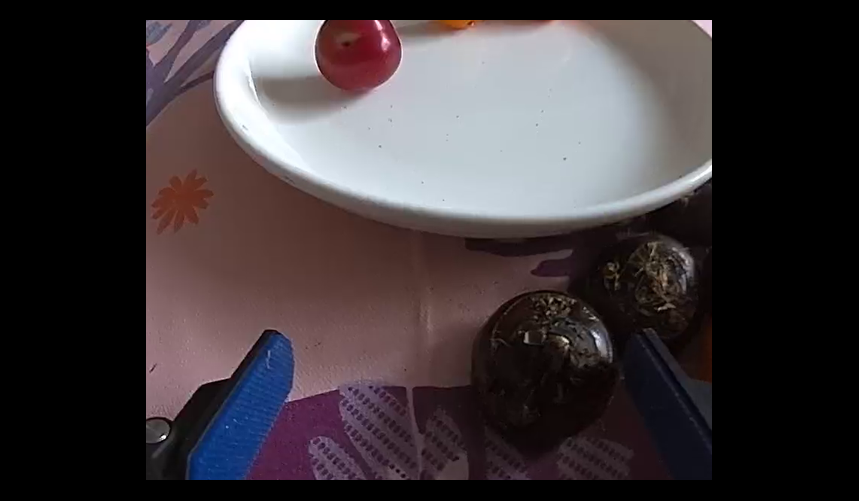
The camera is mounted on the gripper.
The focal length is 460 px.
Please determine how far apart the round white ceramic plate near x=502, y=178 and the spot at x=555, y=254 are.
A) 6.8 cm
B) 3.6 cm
B) 3.6 cm
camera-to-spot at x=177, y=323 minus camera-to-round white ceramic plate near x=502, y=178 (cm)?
-2.5 cm
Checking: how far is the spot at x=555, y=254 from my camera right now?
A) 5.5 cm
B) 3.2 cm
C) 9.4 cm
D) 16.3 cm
D) 16.3 cm
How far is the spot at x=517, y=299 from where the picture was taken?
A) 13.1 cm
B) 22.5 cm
A) 13.1 cm
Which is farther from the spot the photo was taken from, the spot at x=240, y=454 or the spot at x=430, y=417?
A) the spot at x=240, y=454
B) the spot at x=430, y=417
B) the spot at x=430, y=417
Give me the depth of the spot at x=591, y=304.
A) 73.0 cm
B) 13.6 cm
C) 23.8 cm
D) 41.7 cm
B) 13.6 cm
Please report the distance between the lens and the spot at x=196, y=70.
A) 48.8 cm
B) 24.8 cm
B) 24.8 cm
